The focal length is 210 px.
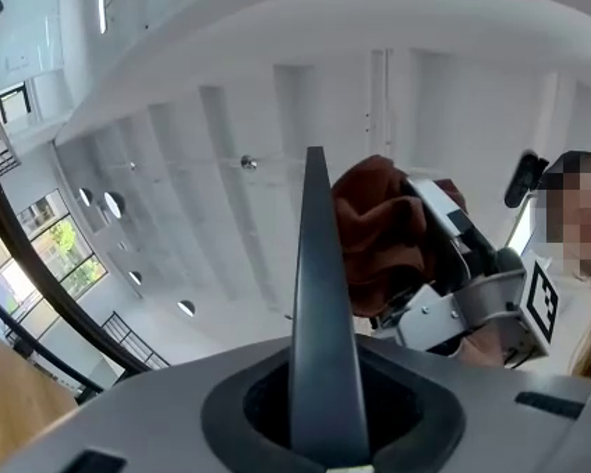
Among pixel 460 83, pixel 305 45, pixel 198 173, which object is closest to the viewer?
pixel 460 83

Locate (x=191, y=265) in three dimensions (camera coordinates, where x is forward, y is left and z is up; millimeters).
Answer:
(5961, 3038, -854)

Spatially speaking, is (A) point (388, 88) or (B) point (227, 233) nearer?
(A) point (388, 88)

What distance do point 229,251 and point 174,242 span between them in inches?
73.84

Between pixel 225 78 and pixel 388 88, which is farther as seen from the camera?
pixel 225 78

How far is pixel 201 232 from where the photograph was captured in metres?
4.95

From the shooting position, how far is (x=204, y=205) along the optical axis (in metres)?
4.50

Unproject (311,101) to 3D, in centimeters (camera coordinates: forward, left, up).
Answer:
(227.3, -15.8, 162.6)

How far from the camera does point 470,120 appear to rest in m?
1.53

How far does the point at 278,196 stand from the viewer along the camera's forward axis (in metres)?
3.44

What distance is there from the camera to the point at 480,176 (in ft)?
5.76

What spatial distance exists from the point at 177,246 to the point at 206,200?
219.8 cm

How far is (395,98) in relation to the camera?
1.74 meters

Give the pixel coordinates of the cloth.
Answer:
(375, 232)

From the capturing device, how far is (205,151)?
3560 millimetres

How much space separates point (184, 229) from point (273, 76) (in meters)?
4.12

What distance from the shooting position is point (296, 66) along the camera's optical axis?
6.836ft

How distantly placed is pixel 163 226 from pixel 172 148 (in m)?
2.36
